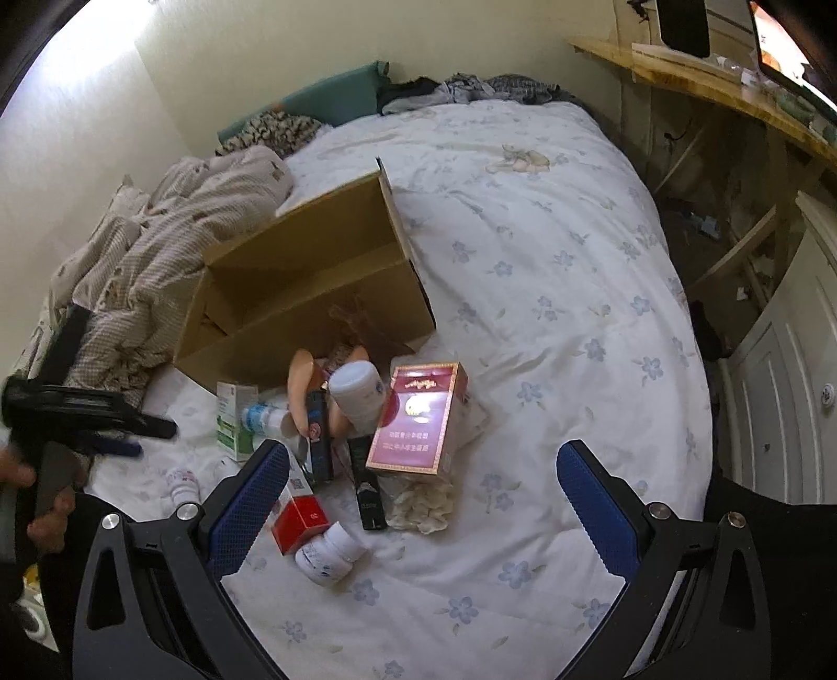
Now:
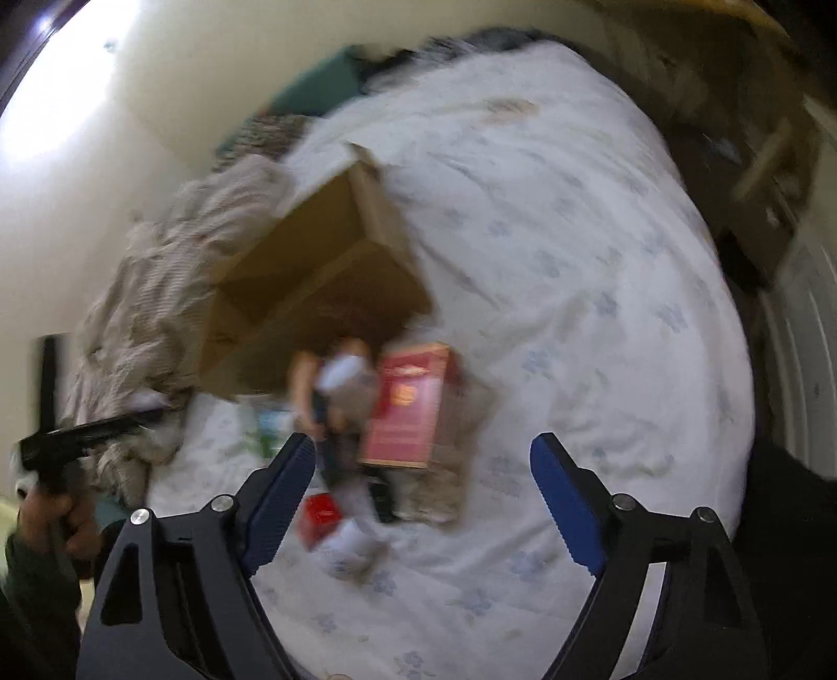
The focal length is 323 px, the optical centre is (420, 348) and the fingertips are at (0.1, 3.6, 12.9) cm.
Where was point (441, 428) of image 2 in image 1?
[449, 439]
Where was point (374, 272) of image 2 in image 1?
[392, 285]
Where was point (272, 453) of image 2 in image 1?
[247, 454]
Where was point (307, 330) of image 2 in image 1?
[306, 331]
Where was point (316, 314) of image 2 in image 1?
[326, 315]
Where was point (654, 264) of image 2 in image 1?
[639, 321]
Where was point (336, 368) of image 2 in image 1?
[344, 371]
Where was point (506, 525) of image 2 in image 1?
[496, 537]
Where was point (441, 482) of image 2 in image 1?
[439, 492]
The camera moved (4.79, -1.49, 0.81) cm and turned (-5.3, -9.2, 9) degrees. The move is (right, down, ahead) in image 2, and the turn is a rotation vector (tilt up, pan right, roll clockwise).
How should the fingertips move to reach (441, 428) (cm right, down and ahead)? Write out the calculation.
Match in image 1: (449, 439)
Lens distortion: small
Without the rotation = (449, 439) rotated by (5.3, 9.2, -9) degrees = (513, 400)
Shift in x = 513 - 441 = 72 px
Pixels from centre = 513 - 420 = 93 px
Depth = (focal length * move right - pixels from centre * move ahead) / shift = (323 * 4.79 - 93 * 0.81) / 72 = (1547.17 - 75.33) / 72 = 1471.84 / 72 = 20.4 cm
Right of the camera: about 1.4 cm
Down from the camera: about 5.2 cm
Offset = (right, down, depth) - fingertips = (1.4, 5.2, 20.4) - (0.1, 3.6, 12.9) = (1.3, 1.6, 7.5) cm
Would the fingertips close on that exact spot? no
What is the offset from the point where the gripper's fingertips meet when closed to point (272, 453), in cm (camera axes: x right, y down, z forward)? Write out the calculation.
Match in image 1: (247, 454)
Lens distortion: noticeable, but triangulation still works here
Without the rotation = (247, 454) rotated by (5.3, 9.2, -9) degrees = (327, 436)
Shift in x = 327 - 272 = 55 px
Pixels from centre = 327 - 420 = -93 px
Depth = (focal length * move right - pixels from centre * move ahead) / shift = (323 * 4.79 - (-93) * 0.81) / 55 = (1547.17 - (-75.33)) / 55 = 1622.5 / 55 = 29.5 cm
Right of the camera: about -15.1 cm
Down from the camera: about 10.9 cm
Offset = (right, down, depth) - fingertips = (-15.1, 10.9, 29.5) - (0.1, 3.6, 12.9) = (-15.2, 7.3, 16.6) cm
Would the fingertips close on that exact spot? no
